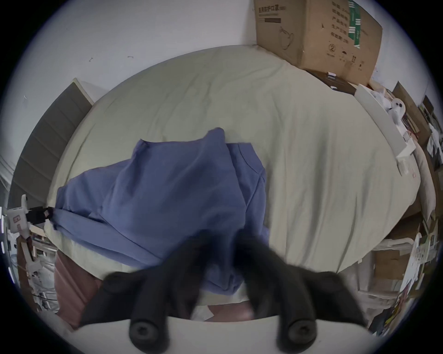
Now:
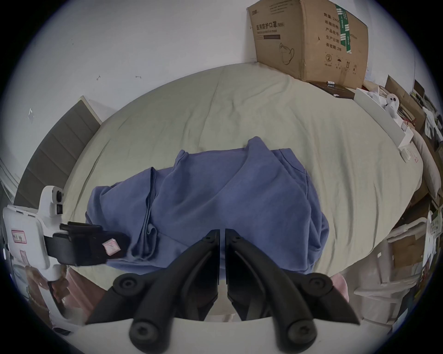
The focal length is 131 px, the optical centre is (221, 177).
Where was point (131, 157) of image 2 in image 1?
[108, 143]
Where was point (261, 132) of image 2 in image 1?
[228, 121]
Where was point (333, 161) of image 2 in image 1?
[305, 163]
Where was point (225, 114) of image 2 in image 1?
[197, 99]
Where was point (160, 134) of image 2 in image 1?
[134, 120]
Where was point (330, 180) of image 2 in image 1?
[296, 186]
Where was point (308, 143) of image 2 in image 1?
[279, 138]
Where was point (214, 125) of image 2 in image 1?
[183, 112]
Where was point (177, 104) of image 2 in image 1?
[159, 87]
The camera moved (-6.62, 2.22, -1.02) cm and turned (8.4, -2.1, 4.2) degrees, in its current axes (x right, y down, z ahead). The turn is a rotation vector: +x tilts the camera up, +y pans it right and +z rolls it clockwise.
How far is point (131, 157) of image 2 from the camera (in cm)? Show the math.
In image 1: (108, 143)
Lens distortion: too large to triangulate
Depth ≈ 30.2 cm
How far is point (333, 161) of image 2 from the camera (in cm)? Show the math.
In image 1: (305, 163)
Lens distortion: too large to triangulate
Depth ≈ 17.5 cm
